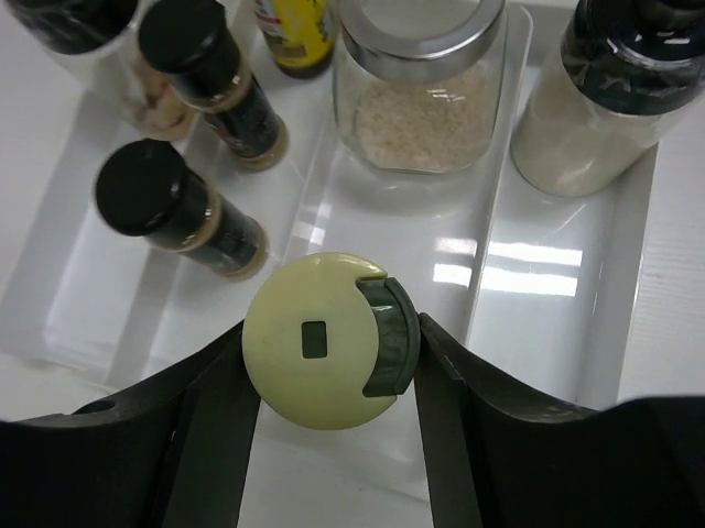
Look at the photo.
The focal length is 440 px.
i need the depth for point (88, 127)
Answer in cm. 28 centimeters
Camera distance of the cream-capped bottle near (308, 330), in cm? 11 centimeters
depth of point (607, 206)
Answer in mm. 246 millimeters
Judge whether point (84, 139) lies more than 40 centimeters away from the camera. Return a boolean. false
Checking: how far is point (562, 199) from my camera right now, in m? 0.25 meters
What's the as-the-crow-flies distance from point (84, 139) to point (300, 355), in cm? 26 centimeters
